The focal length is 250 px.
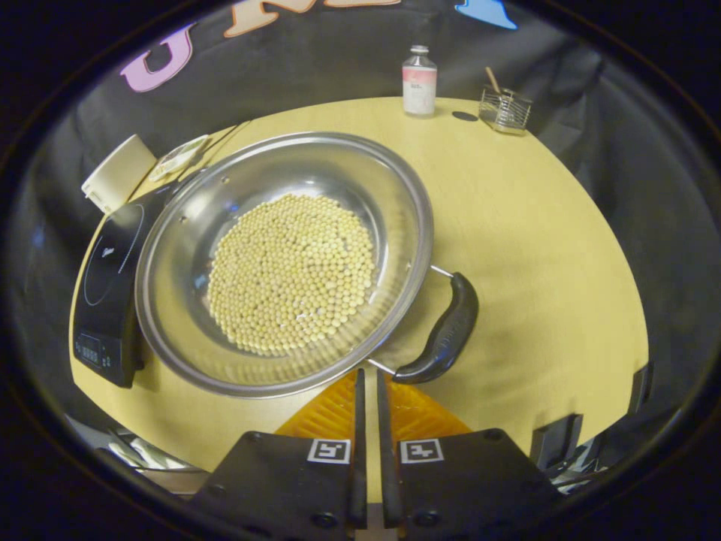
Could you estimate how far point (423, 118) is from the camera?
0.374 meters

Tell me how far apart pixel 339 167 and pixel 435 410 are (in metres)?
0.260

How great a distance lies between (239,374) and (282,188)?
239 mm

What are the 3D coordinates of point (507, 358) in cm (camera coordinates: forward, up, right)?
(17.4, -9.0, 13.1)

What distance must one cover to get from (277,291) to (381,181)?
15.7 cm

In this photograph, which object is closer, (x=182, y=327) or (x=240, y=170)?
(x=182, y=327)

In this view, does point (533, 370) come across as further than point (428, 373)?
Yes

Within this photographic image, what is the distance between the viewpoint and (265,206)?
27.4 cm

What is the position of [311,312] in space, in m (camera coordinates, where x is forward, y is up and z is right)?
(0.214, -0.043, -0.045)

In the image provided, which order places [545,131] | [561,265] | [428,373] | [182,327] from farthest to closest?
[545,131] > [561,265] > [182,327] > [428,373]

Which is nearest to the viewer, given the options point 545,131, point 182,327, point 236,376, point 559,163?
point 236,376

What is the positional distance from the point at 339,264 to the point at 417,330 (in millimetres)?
101

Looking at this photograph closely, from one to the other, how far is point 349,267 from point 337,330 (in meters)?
0.068

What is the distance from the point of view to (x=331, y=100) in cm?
45.7

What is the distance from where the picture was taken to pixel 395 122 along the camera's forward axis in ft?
1.224

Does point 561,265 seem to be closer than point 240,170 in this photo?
Yes

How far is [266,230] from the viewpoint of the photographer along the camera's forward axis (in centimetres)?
25.8

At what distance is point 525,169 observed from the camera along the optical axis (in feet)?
0.951

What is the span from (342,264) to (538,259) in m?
0.215

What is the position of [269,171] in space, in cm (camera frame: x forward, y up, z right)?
(25.6, 13.6, -11.1)

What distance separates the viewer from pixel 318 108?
0.448 m

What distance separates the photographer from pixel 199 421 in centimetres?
17.0

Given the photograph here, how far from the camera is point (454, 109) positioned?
405 millimetres
